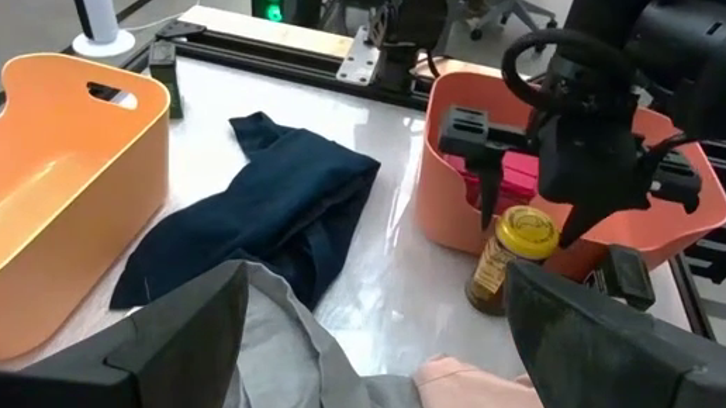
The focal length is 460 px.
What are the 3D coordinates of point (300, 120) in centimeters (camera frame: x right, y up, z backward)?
(-8.7, 11.6, -62.8)

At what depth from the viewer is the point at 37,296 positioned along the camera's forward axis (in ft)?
1.040

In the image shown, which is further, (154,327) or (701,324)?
(701,324)

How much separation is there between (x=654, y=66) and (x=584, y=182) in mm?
71

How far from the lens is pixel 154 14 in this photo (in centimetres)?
267.3

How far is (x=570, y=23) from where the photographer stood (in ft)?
0.970

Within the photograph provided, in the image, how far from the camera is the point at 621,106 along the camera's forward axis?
293mm

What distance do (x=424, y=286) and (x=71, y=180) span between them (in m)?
0.395

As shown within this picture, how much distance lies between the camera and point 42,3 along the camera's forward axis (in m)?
2.627

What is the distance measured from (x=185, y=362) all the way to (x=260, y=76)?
0.672m

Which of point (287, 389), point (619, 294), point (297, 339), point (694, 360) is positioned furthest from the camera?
point (619, 294)

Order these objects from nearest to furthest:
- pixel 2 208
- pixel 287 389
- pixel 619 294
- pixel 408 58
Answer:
pixel 287 389 < pixel 619 294 < pixel 2 208 < pixel 408 58

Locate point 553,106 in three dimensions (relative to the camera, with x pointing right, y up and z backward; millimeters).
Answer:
(122, 63, -299)

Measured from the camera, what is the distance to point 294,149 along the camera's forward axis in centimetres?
53.2

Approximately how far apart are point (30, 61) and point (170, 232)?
22.7 cm

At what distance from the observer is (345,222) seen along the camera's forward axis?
485 mm

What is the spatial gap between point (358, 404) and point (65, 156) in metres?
0.424

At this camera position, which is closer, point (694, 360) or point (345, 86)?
point (694, 360)

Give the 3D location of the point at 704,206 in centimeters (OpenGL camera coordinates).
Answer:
(31.4, -0.2, -43.3)

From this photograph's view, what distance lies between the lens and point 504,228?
387 millimetres

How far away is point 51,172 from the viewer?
483 millimetres

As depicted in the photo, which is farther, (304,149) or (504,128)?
(304,149)

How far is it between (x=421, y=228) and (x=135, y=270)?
0.287 metres
